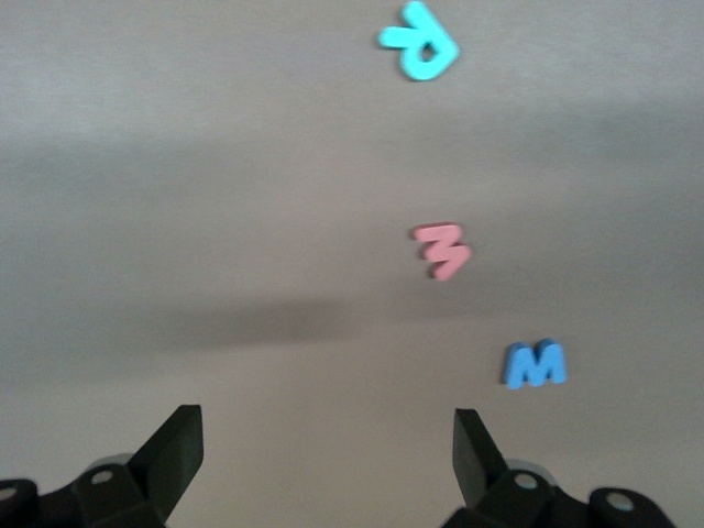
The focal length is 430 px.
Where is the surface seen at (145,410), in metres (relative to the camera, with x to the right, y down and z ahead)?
(-0.143, 0.097, 0.288)

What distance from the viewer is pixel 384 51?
221mm

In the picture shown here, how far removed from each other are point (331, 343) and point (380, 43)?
17.7cm

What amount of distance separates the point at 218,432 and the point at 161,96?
0.718 ft

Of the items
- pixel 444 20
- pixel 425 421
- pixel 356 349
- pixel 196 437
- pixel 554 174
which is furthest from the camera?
pixel 425 421

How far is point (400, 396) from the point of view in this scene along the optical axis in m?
0.294

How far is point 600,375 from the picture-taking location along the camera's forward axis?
0.296 meters

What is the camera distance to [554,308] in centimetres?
27.6

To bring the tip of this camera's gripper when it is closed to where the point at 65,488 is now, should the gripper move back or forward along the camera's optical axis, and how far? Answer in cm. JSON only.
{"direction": "back", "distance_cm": 5.8}

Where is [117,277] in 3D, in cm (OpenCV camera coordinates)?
(-14.4, 0.5, 25.6)

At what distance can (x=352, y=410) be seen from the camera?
11.66 inches

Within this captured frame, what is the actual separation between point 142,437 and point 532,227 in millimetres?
296

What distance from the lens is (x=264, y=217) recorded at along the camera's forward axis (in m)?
0.247

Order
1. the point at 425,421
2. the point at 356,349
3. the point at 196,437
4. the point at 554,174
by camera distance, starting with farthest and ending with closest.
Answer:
1. the point at 425,421
2. the point at 356,349
3. the point at 554,174
4. the point at 196,437

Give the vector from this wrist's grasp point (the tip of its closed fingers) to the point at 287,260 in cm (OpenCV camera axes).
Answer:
(-3.0, -6.7, 9.3)

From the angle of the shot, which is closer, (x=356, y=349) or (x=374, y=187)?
(x=374, y=187)

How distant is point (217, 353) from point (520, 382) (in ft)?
0.664

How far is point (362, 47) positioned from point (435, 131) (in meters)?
0.058

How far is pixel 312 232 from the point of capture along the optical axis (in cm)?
25.2

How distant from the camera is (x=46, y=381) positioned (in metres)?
0.277

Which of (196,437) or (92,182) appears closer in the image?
(196,437)

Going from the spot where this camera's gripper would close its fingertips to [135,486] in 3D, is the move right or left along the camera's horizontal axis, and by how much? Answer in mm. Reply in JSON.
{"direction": "left", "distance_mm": 42}

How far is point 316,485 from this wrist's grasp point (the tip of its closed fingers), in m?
0.184

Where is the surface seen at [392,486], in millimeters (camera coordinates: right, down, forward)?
(28, 165, 321)

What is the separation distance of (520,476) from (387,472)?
232 mm

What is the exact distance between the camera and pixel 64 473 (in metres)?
0.303
